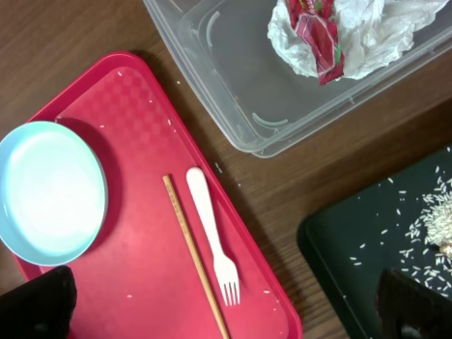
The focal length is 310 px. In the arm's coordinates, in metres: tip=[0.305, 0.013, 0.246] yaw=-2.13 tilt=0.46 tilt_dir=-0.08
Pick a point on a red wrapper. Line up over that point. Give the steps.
Red wrapper: pixel (315, 13)
Going straight down, the gripper lands at: (278, 193)
Error right in the picture ≈ 0.036 m
Error up in the picture ≈ 0.177 m
Picture right, in the arm's axes = (cos(yaw), sin(yaw)) = (cos(-2.13), sin(-2.13)) = (-0.531, -0.848)
Picture up, in the arm's axes = (-sin(yaw), cos(yaw)) = (0.848, -0.531)
Move = error right × picture right + error up × picture up = 0.036 × (-0.531, -0.848) + 0.177 × (0.848, -0.531) = (0.131, -0.125) m
Goal = tip + move = (0.305, 0.013) + (0.131, -0.125) = (0.436, -0.112) m
Length of the move = √(0.131² + (-0.125)²) = 0.181 m
Lined up before moving (within 0.02 m)? 0.181 ≥ 0.02, so no
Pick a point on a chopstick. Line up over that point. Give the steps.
Chopstick: pixel (166, 177)
Going straight down, the gripper lands at: (278, 193)
Error right in the picture ≈ -0.131 m
Error up in the picture ≈ 0.016 m
Picture right, in the arm's axes = (cos(yaw), sin(yaw)) = (cos(-2.13), sin(-2.13)) = (-0.531, -0.848)
Picture up, in the arm's axes = (-sin(yaw), cos(yaw)) = (0.848, -0.531)
Move = error right × picture right + error up × picture up = -0.131 × (-0.531, -0.848) + 0.016 × (0.848, -0.531) = (0.083, 0.103) m
Goal = tip + move = (0.305, 0.013) + (0.083, 0.103) = (0.388, 0.116) m
Length of the move = √(0.083² + 0.103²) = 0.132 m
Lined up before moving (within 0.02 m)? 0.132 ≥ 0.02, so no
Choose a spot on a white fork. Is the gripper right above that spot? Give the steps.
White fork: pixel (226, 274)
Going straight down, the gripper lands at: (278, 193)
Error right in the picture ≈ -0.058 m
Error up in the picture ≈ -0.094 m
Picture right, in the arm's axes = (cos(yaw), sin(yaw)) = (cos(-2.13), sin(-2.13)) = (-0.531, -0.848)
Picture up, in the arm's axes = (-sin(yaw), cos(yaw)) = (0.848, -0.531)
Move = error right × picture right + error up × picture up = -0.058 × (-0.531, -0.848) + (-0.094) × (0.848, -0.531) = (-0.049, 0.099) m
Goal = tip + move = (0.305, 0.013) + (-0.049, 0.099) = (0.256, 0.112) m
Length of the move = √((-0.049)² + 0.099²) = 0.110 m
Lined up (within 0.02 m)? 0.110 ≥ 0.02, so no
